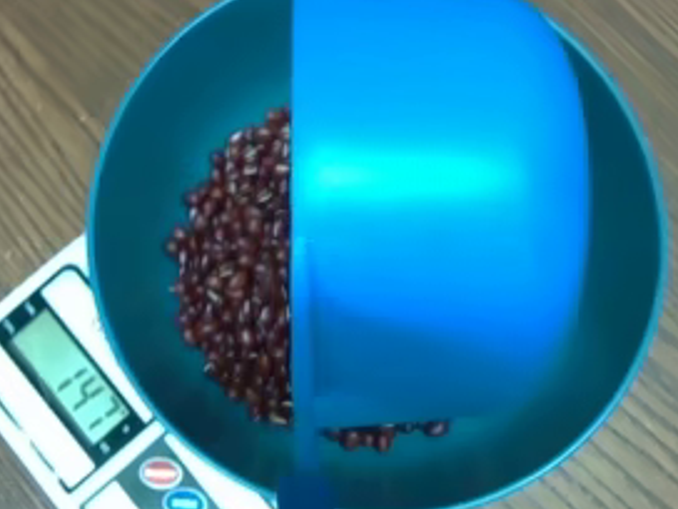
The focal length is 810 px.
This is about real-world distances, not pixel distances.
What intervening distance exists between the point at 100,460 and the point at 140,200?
0.104 m

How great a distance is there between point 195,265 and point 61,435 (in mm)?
86

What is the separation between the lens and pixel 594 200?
10.27 inches

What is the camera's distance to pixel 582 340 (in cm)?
25.5

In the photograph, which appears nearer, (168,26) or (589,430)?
(589,430)

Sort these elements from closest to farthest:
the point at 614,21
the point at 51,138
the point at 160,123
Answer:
the point at 160,123
the point at 51,138
the point at 614,21

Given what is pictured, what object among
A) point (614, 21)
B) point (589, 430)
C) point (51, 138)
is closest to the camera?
point (589, 430)

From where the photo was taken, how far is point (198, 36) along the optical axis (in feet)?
0.817

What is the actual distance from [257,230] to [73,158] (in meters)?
0.110

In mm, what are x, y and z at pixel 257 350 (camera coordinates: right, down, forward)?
(-28, 33, 275)

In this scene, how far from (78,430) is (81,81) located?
150mm

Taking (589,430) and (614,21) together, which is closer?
(589,430)

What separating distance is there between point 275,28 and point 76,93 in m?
0.123

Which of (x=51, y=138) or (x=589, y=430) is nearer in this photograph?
(x=589, y=430)

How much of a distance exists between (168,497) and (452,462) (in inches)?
4.24

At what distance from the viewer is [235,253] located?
279mm

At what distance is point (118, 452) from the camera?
0.297 m

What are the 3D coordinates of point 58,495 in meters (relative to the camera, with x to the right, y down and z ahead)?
(-0.104, 0.090, 0.296)

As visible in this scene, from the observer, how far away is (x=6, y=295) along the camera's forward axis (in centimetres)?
32.7

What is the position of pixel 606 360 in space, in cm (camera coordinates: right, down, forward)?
(7.9, 3.1, 23.7)

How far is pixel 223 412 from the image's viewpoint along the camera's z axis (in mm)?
255

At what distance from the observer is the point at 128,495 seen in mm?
294

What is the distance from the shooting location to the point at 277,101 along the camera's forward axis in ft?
0.971
